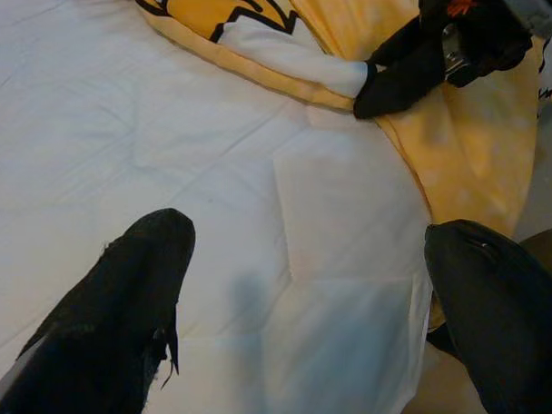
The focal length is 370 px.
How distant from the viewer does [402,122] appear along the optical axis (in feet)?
0.822

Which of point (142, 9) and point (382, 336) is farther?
point (142, 9)

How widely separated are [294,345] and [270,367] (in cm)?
1.7

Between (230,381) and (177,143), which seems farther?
(177,143)

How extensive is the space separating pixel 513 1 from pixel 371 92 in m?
0.098

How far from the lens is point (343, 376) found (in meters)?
0.204

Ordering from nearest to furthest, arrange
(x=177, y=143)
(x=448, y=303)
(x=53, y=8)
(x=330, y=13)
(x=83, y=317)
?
(x=83, y=317) → (x=448, y=303) → (x=177, y=143) → (x=330, y=13) → (x=53, y=8)

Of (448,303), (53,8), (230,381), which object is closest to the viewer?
(448,303)

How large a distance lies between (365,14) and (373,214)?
0.527ft

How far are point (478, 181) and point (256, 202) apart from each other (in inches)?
5.87

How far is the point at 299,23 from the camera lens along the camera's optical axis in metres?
0.289

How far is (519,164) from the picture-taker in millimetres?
259

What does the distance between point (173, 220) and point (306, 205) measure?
0.143 metres

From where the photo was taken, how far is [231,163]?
0.245m

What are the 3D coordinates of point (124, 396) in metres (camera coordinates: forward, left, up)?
(0.066, 0.027, -0.034)

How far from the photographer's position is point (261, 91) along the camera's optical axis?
0.878 ft

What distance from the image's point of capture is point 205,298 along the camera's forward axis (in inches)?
8.20

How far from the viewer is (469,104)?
258 millimetres

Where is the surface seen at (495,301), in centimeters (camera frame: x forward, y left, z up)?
(7.3, -4.3, -1.9)

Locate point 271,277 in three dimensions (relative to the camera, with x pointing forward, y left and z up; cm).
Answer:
(21.3, 0.2, -4.0)

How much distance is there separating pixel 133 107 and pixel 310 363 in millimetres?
214

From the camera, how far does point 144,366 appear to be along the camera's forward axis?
0.072 meters

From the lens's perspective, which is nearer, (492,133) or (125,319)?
(125,319)
